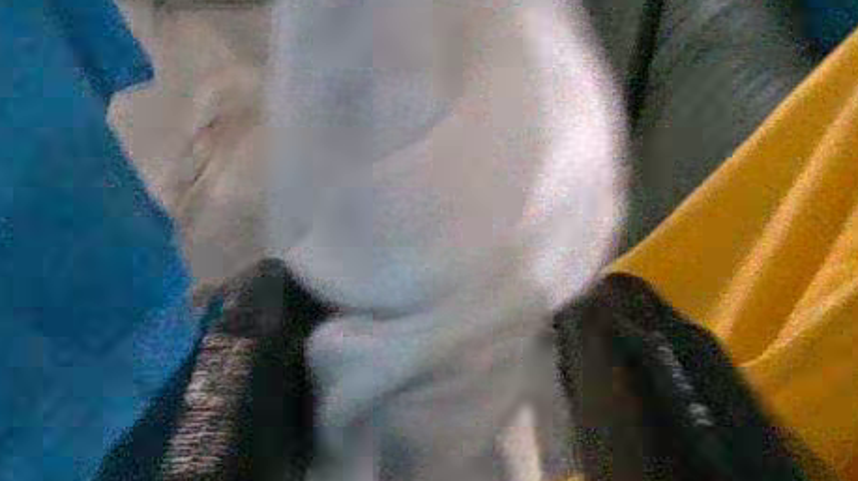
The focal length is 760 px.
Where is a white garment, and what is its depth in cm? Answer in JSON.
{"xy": [444, 113], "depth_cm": 8.2}
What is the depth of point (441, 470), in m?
0.089
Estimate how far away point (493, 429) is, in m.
0.089
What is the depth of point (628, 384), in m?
0.076
